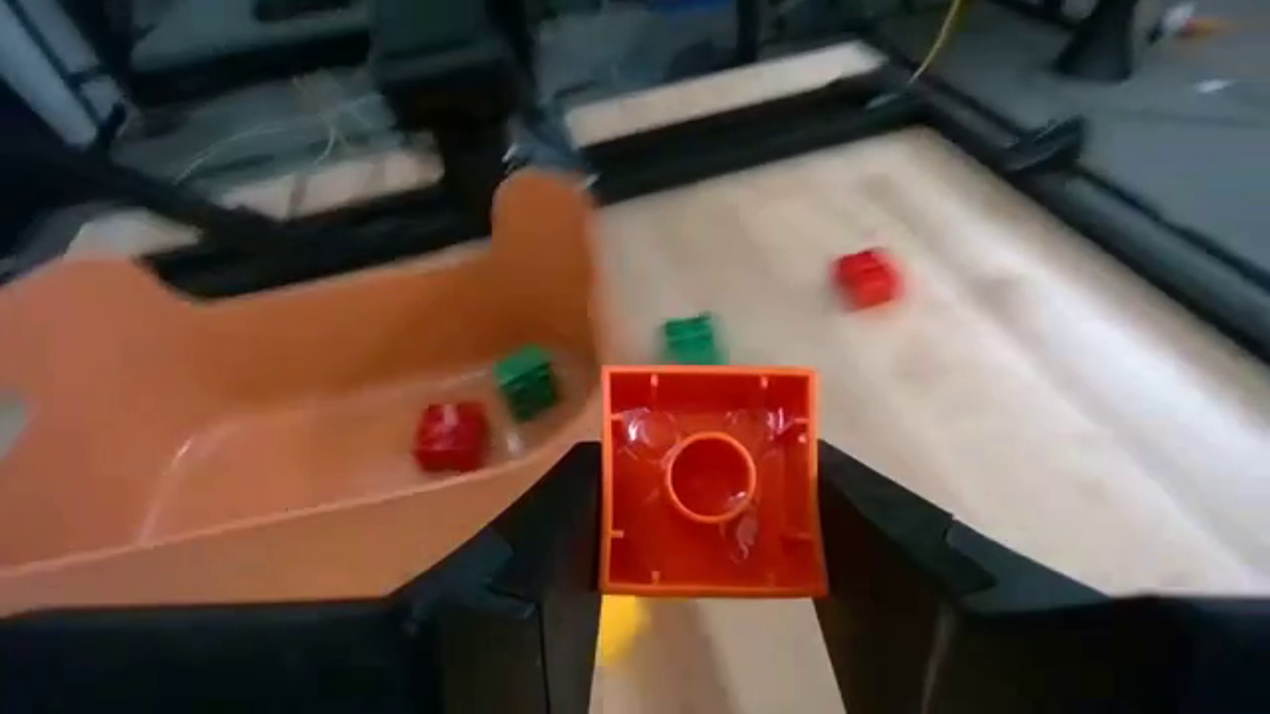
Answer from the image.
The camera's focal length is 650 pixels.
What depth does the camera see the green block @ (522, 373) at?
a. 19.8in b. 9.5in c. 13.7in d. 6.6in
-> c
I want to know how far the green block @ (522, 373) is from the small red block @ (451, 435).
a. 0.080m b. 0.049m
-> b
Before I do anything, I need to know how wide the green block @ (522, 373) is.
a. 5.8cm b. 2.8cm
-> b
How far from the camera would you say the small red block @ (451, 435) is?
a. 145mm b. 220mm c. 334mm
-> c
